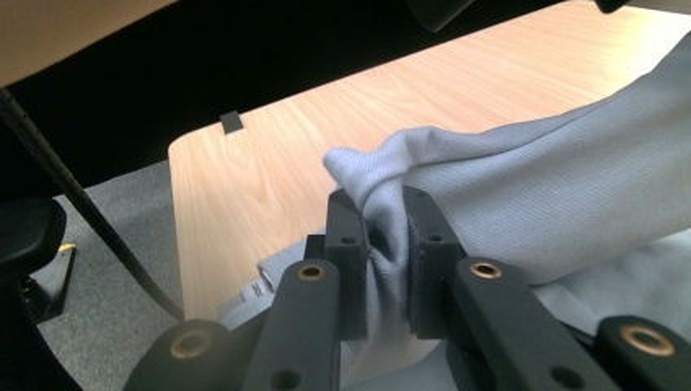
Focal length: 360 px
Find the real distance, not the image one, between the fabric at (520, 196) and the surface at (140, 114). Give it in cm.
Approx. 141.3 cm.
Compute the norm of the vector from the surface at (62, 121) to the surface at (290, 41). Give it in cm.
Approx. 82.7 cm.
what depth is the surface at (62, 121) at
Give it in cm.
Approx. 119.7 cm.
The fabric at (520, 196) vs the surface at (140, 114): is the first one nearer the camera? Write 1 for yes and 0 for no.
1
